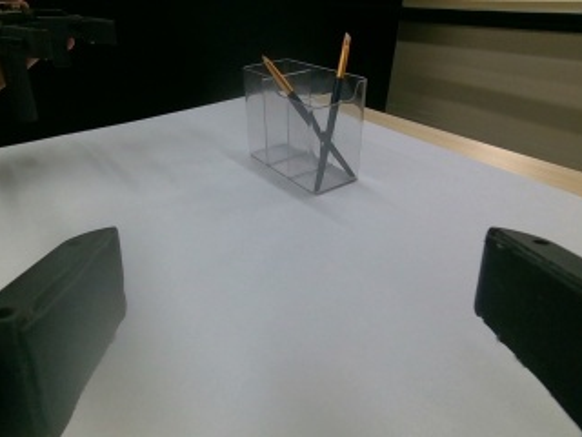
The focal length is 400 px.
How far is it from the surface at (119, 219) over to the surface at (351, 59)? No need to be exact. Best guess: 112 centimeters.
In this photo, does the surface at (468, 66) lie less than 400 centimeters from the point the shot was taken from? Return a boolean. True
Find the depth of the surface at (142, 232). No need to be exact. It's about 33 centimeters away.
